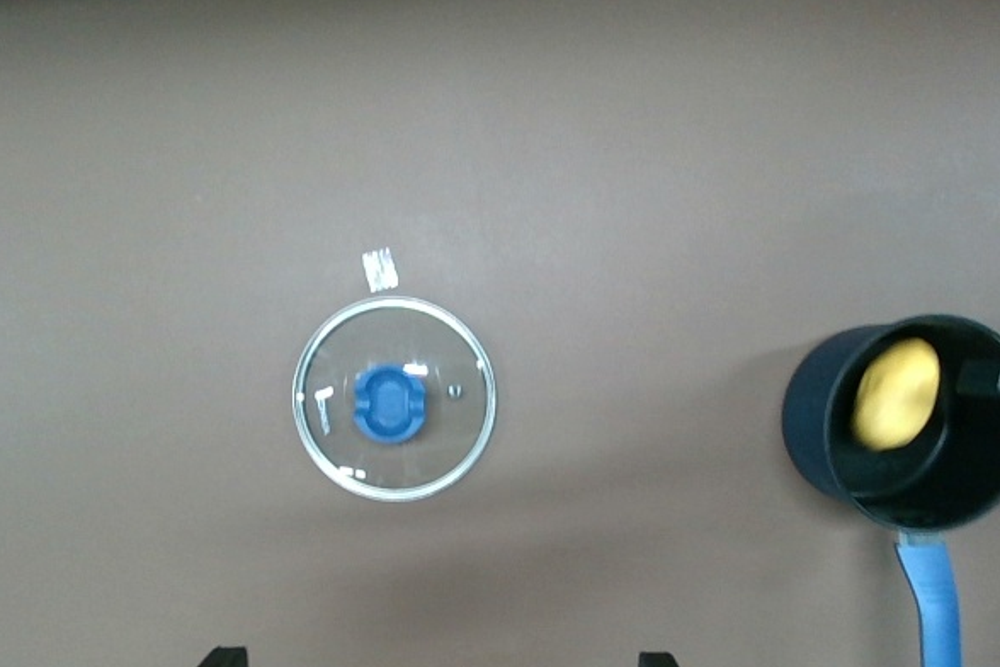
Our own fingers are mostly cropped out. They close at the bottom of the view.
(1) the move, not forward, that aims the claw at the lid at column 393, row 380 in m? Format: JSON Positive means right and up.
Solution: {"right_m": -0.063, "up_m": 0.058}
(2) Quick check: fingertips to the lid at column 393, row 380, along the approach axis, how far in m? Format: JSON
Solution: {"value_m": 0.348}
